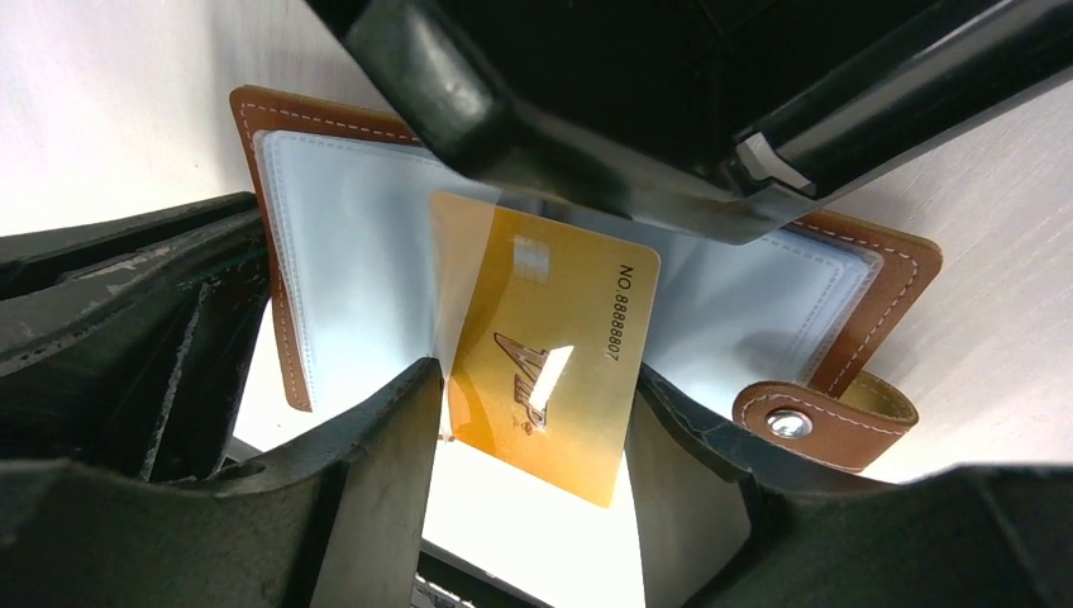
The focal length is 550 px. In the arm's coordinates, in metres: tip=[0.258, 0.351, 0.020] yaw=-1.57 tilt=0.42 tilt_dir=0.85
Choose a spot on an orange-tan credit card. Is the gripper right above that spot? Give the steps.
Orange-tan credit card: at (542, 380)
Where the gripper would land: (527, 367)
Gap right in the picture ~ 0.007 m
Gap up in the picture ~ 0.004 m
Picture right, in the arm's axes = (cos(yaw), sin(yaw)) = (cos(-1.57), sin(-1.57)) = (0.001, -1.000)
Picture up, in the arm's axes = (-sin(yaw), cos(yaw)) = (1.000, 0.001)
Move = gap right * picture right + gap up * picture up = 0.007 * (0.001, -1.000) + 0.004 * (1.000, 0.001) = (0.004, -0.007) m
Target = tip + move = (0.258, 0.351) + (0.004, -0.007) = (0.262, 0.344) m
Distance to move = sqrt(0.004**2 + (-0.007)**2) = 0.008 m
Lined up (within 0.02 m)? 0.008 < 0.02, so yes
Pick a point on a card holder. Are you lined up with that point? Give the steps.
Card holder: at (854, 412)
Where the gripper would land: (527, 367)
Gap right in the picture ~ 0.078 m
Gap up in the picture ~ 0.012 m (measured parallel to the ground, though from here the point appears below the landing spot)
Picture right, in the arm's axes = (cos(yaw), sin(yaw)) = (cos(-1.57), sin(-1.57)) = (0.001, -1.000)
Picture up, in the arm's axes = (-sin(yaw), cos(yaw)) = (1.000, 0.001)
Move = gap right * picture right + gap up * picture up = 0.078 * (0.001, -1.000) + 0.012 * (1.000, 0.001) = (0.012, -0.078) m
Target = tip + move = (0.258, 0.351) + (0.012, -0.078) = (0.270, 0.273) m
Distance to move = sqrt(0.012**2 + (-0.078)**2) = 0.079 m
Lined up (within 0.02 m)? 0.079 >= 0.02, so no
